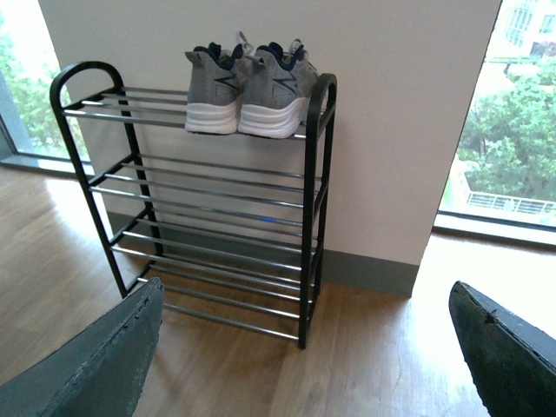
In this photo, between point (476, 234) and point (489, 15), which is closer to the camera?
point (489, 15)

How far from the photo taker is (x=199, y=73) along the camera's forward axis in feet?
1.708

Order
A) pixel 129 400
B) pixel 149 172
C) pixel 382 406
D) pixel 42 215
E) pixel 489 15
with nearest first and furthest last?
pixel 129 400 → pixel 489 15 → pixel 382 406 → pixel 149 172 → pixel 42 215

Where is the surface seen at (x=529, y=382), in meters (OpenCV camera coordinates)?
(0.053, 0.036, 0.072)

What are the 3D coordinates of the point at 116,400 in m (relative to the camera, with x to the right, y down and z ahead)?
(-0.036, 0.042, 0.076)

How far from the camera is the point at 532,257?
3.450 ft

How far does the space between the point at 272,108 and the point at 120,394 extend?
19.03 inches

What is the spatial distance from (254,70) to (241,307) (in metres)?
0.612

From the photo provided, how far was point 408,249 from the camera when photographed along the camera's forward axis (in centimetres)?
82.8

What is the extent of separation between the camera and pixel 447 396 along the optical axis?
0.699 m

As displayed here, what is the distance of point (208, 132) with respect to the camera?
558 mm

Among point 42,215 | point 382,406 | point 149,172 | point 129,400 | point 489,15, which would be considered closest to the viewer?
point 129,400

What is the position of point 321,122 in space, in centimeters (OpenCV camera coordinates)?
(6.8, -14.0, 54.1)

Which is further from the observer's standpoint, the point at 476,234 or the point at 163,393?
the point at 476,234

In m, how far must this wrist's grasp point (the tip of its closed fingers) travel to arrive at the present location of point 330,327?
0.796

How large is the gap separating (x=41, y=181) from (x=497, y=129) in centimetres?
177.6

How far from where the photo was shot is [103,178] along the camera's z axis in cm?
73.9

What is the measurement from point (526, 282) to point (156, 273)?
1.063m

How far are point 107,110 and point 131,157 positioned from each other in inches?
4.79

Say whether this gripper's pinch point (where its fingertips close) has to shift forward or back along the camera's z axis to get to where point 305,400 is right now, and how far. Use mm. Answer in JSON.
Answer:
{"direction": "forward", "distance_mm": 596}

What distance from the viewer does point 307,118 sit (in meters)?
0.499

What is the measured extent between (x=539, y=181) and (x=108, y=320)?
1.270 meters

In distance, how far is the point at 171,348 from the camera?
806 millimetres

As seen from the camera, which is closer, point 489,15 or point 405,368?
point 489,15

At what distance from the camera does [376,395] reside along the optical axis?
70.1 centimetres

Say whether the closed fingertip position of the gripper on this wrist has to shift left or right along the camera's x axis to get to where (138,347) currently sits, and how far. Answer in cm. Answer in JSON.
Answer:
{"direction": "left", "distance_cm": 4.2}

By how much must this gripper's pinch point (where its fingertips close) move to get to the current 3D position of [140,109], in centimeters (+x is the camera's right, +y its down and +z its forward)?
(-28.7, -23.2, 59.7)
